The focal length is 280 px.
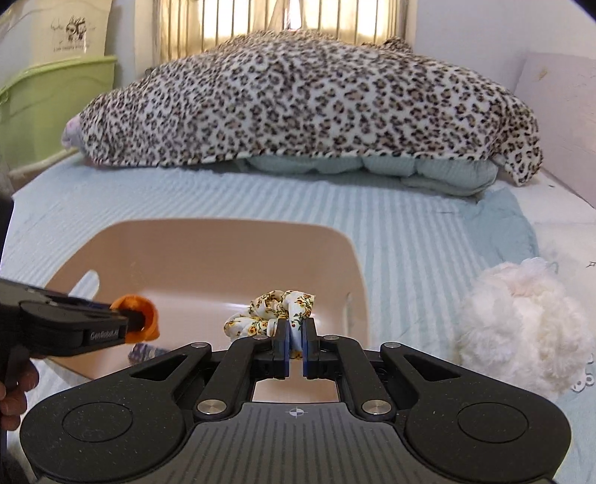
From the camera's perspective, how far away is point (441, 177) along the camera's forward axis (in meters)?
0.638

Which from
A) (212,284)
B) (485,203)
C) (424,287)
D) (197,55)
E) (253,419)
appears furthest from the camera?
(197,55)

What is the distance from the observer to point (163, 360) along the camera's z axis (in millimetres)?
76

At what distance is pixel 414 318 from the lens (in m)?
0.320

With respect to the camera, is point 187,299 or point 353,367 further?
point 187,299

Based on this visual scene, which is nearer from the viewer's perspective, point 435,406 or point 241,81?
point 435,406

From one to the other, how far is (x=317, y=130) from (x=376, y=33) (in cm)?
145.5

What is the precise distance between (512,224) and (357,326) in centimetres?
53.4

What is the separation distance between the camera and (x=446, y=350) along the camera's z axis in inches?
10.83

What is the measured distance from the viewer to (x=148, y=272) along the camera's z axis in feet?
1.079

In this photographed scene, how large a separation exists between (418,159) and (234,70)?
0.512 m

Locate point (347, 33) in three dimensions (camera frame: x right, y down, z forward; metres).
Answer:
(0.326, -1.390, 1.448)

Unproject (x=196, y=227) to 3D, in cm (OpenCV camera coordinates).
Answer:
(-11.2, -1.7, 29.7)

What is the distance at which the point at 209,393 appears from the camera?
6.0cm

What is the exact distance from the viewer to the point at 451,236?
496mm

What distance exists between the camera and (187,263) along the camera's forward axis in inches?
12.55

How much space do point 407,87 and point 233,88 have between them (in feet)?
1.346

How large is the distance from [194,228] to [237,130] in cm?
43.3

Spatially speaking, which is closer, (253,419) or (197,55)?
(253,419)

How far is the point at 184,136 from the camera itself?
2.188 ft

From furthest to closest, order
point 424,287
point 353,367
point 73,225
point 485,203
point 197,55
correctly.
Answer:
point 197,55
point 485,203
point 73,225
point 424,287
point 353,367

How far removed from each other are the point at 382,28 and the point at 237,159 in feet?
5.002

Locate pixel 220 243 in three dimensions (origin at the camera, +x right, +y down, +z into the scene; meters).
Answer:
(-0.086, 0.001, 0.303)
